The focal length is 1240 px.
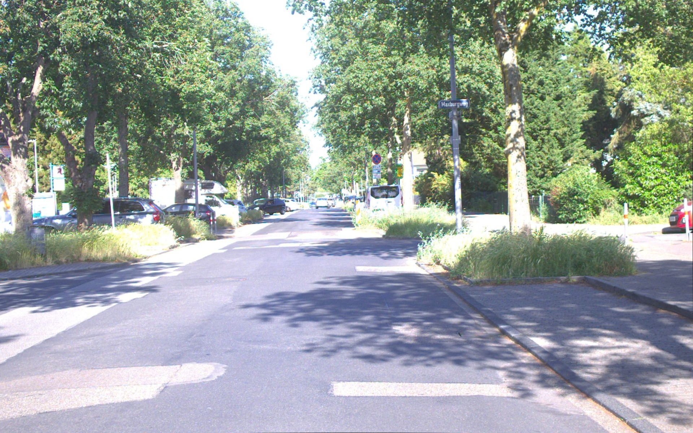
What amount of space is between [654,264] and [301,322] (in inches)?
336

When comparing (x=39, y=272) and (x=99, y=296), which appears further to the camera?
(x=39, y=272)

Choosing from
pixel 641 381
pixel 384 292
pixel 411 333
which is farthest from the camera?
pixel 384 292

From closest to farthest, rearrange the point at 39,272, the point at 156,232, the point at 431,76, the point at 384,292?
the point at 384,292 → the point at 39,272 → the point at 156,232 → the point at 431,76

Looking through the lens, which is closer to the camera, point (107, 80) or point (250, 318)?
point (250, 318)

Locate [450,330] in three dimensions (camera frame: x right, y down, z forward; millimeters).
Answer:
(1210, 1341, 14127)

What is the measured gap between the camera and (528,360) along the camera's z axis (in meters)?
11.6

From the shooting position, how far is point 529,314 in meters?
15.5

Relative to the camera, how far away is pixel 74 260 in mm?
30786

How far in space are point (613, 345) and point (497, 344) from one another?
54.0 inches

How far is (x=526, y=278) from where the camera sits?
19743mm

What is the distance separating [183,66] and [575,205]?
15269mm

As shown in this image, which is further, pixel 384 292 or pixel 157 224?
pixel 157 224

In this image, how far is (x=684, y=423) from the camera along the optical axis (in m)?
8.15

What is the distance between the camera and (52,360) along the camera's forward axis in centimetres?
1209

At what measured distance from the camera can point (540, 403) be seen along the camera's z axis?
929cm

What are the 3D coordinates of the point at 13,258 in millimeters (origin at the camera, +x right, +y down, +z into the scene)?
(-7624, 1075, 28539)

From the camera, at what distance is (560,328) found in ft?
45.7

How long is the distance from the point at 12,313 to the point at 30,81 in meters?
18.3

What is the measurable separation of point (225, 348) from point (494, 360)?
281cm

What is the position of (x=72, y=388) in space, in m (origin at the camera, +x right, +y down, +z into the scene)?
(-2.27, 1.47, 10.33)

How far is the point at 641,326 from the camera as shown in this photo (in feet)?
44.6

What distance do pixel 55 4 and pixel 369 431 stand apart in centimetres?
2744
